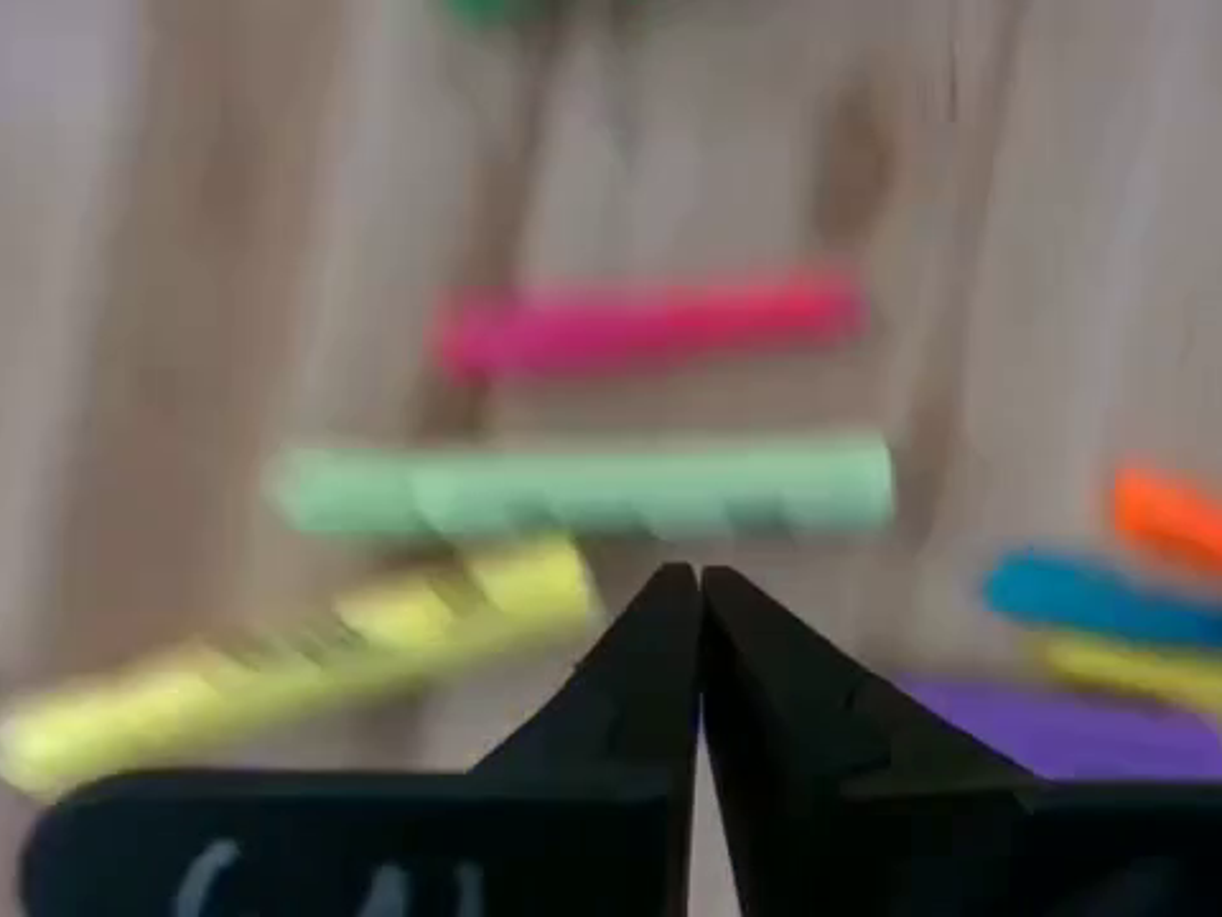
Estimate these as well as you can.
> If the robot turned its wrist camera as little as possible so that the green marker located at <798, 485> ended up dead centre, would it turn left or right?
right
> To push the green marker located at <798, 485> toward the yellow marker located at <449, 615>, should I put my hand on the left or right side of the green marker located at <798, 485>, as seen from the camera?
right
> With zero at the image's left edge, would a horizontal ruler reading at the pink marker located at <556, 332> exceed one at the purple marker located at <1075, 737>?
no
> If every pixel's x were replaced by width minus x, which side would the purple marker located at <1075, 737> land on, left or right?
left
